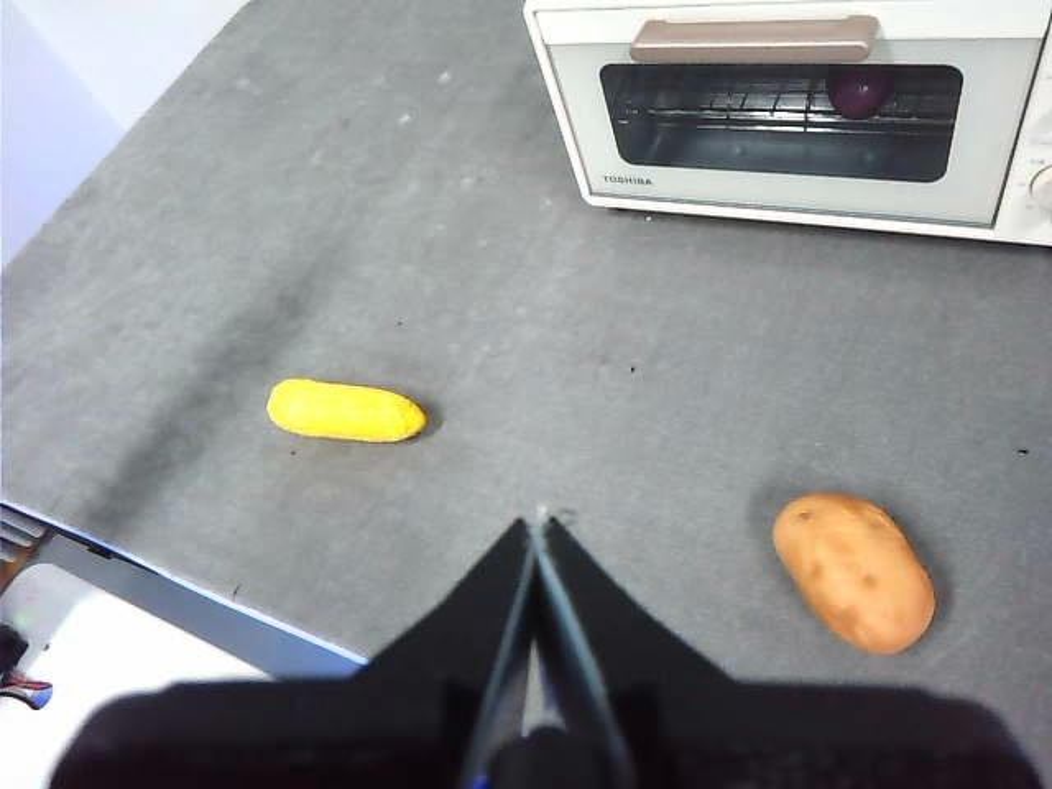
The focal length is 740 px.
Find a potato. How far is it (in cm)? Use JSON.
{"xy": [852, 566], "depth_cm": 37.8}
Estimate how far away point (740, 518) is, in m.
0.47
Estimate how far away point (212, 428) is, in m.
0.63
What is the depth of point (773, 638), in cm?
42.3
